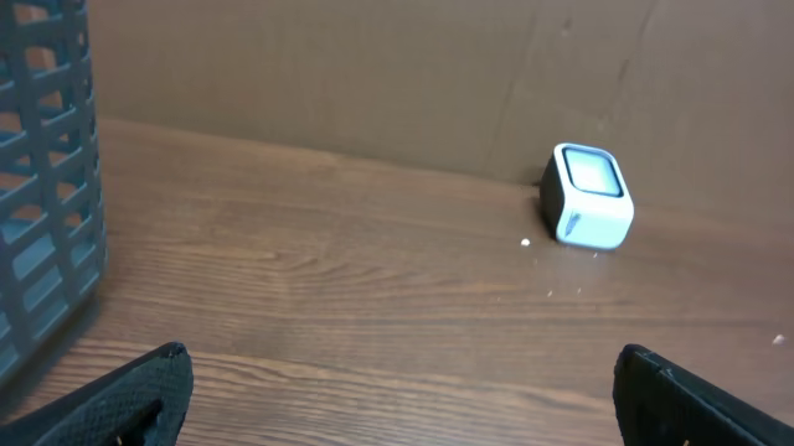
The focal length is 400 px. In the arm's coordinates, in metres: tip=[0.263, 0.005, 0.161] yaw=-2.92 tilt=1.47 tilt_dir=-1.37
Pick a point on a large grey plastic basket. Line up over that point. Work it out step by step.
Large grey plastic basket: pixel (53, 253)
Where the gripper would land: below the picture
Error right in the picture ≈ -0.175 m
Error up in the picture ≈ 0.114 m
Picture right, in the arm's axes = (cos(yaw), sin(yaw)) = (cos(-2.92), sin(-2.92)) = (-0.976, -0.220)
Picture up, in the arm's axes = (-sin(yaw), cos(yaw)) = (0.220, -0.976)
Move = error right × picture right + error up × picture up = -0.175 × (-0.976, -0.220) + 0.114 × (0.220, -0.976) = (0.196, -0.073) m
Goal = tip + move = (0.263, 0.005) + (0.196, -0.073) = (0.459, -0.068) m
Length of the move = √(0.196² + (-0.073)²) = 0.209 m
Lined up to begin with (within 0.02 m)? 0.209 ≥ 0.02, so no
